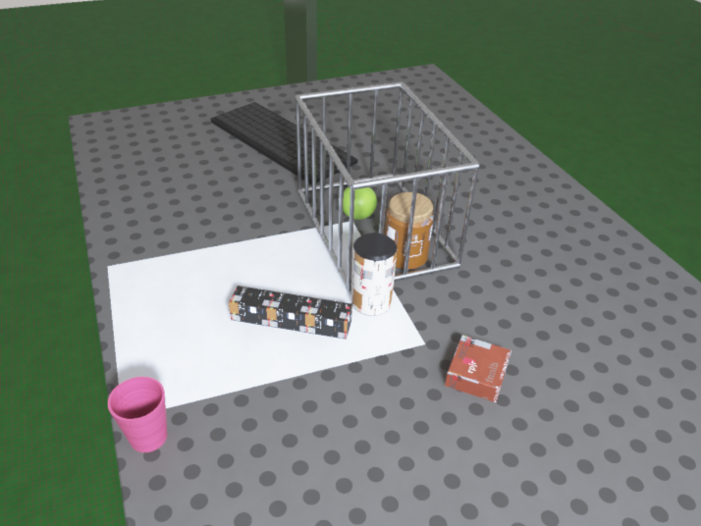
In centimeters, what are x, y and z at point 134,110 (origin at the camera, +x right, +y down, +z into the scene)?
(-52.2, -36.8, 151.2)

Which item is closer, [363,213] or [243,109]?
[363,213]

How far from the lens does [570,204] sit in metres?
1.258

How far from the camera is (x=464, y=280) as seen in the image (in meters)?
1.072

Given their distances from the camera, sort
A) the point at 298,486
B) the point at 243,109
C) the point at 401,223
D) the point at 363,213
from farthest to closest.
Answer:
the point at 243,109, the point at 363,213, the point at 401,223, the point at 298,486

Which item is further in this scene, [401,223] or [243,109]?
[243,109]

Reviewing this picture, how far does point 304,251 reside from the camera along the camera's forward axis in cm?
111.8

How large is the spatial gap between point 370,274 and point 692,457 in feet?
1.620

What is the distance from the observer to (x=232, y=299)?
3.155 feet

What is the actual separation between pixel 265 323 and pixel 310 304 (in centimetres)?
7.7

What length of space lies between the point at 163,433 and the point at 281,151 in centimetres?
72.5

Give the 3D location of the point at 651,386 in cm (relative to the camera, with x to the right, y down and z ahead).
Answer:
(43.5, 17.8, 90.6)

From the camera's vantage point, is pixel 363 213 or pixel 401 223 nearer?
pixel 401 223

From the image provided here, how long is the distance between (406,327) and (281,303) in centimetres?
20.0

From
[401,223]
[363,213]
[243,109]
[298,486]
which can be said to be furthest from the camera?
[243,109]

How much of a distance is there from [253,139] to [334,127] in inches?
7.99

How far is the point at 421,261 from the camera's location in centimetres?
108.1

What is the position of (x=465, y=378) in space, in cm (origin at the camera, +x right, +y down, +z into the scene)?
(16.0, 16.0, 86.8)

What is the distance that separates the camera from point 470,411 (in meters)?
0.861

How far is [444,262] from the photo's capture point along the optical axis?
1107 millimetres

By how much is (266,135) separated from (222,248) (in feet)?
1.265

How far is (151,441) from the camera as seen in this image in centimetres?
78.1

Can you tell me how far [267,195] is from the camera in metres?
1.250
